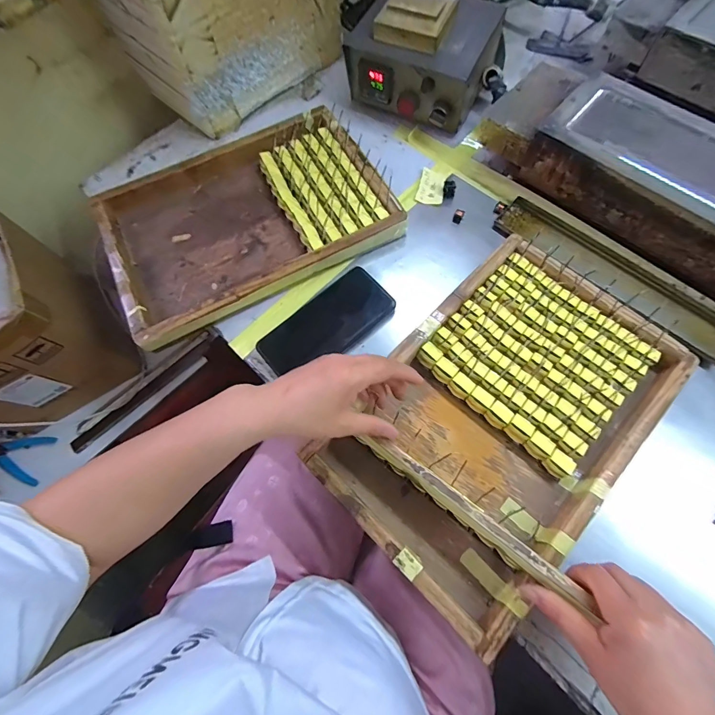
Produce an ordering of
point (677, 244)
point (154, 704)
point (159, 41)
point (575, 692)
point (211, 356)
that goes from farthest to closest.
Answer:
point (211, 356) → point (159, 41) → point (677, 244) → point (575, 692) → point (154, 704)

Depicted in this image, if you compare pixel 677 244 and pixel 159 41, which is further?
pixel 159 41

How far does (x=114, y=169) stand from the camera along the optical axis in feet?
1.824

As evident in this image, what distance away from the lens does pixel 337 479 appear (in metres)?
0.352

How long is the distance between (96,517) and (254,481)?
7.97 inches

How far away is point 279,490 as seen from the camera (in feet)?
1.488

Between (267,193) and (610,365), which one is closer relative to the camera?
(610,365)

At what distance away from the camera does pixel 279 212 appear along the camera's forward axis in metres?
0.496

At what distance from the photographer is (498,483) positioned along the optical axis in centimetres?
36.8

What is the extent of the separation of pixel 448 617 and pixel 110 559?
27.8 centimetres

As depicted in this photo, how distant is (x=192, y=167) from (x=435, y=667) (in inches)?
25.94

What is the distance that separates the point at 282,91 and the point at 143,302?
0.401 meters

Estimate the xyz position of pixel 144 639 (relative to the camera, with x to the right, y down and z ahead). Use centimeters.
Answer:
(-13.4, 17.8, 24.2)

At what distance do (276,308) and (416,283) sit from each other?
178 mm

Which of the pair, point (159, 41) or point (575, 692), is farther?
point (159, 41)

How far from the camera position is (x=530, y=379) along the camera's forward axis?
380mm

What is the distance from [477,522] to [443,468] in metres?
0.077

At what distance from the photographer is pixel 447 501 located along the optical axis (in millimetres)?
311

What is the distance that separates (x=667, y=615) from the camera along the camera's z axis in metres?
0.247

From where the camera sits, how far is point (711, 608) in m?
0.347

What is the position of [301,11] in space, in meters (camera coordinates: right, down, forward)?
(-0.078, -0.493, 0.505)

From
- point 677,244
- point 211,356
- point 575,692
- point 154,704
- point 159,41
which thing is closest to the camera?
point 154,704

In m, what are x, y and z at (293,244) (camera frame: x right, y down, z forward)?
(-0.084, -0.149, 0.478)
